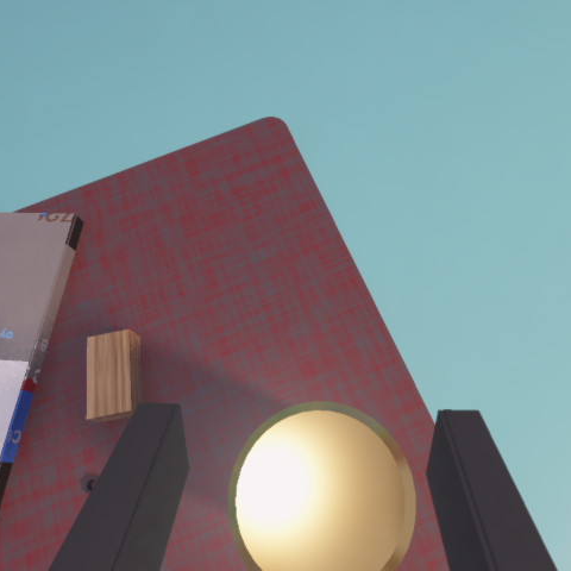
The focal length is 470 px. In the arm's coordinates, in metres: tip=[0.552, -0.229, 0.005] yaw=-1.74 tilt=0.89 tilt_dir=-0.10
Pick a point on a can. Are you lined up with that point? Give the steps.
Can: pixel (321, 493)
Where the gripper would land if lowered vertically: (321, 452)
Error right in the image ~ 0.000 m
Error up in the image ~ -0.013 m
Image right, in the arm's axes = (cos(yaw), sin(yaw)) = (cos(-1.74), sin(-1.74)) = (-0.168, -0.986)
Image up, in the arm's axes = (-sin(yaw), cos(yaw)) = (0.986, -0.168)
Move = error right * image right + error up * image up = 0.000 * (-0.168, -0.986) + (-0.013) * (0.986, -0.168) = (-0.013, 0.002) m
Goal = tip + move = (0.552, -0.229) + (-0.013, 0.002) = (0.539, -0.227) m
Length of the move = sqrt((-0.013)**2 + 0.002**2) = 0.013 m
Lined up (within 0.02 m)? 0.013 < 0.02, so yes
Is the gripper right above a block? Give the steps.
Block: pixel (113, 375)
Where the gripper would land if lowered vertically: (321, 452)
Error right in the image ~ -0.138 m
Error up in the image ~ 0.049 m
Image right, in the arm's axes = (cos(yaw), sin(yaw)) = (cos(-1.74), sin(-1.74)) = (-0.168, -0.986)
Image up, in the arm's axes = (-sin(yaw), cos(yaw)) = (0.986, -0.168)
Move = error right * image right + error up * image up = -0.138 * (-0.168, -0.986) + 0.049 * (0.986, -0.168) = (0.071, 0.128) m
Goal = tip + move = (0.552, -0.229) + (0.071, 0.128) = (0.623, -0.101) m
Length of the move = sqrt(0.071**2 + 0.128**2) = 0.146 m
Lined up (within 0.02 m)? 0.146 >= 0.02, so no
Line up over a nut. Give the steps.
Nut: pixel (88, 483)
Where the gripper would land if lowered vertically: (321, 452)
Error right in the image ~ -0.148 m
Error up in the image ~ -0.013 m
Image right, in the arm's axes = (cos(yaw), sin(yaw)) = (cos(-1.74), sin(-1.74)) = (-0.168, -0.986)
Image up, in the arm's axes = (-sin(yaw), cos(yaw)) = (0.986, -0.168)
Move = error right * image right + error up * image up = -0.148 * (-0.168, -0.986) + (-0.013) * (0.986, -0.168) = (0.012, 0.148) m
Goal = tip + move = (0.552, -0.229) + (0.012, 0.148) = (0.564, -0.081) m
Length of the move = sqrt(0.012**2 + 0.148**2) = 0.148 m
Lined up already (within 0.02 m)? 0.148 >= 0.02, so no
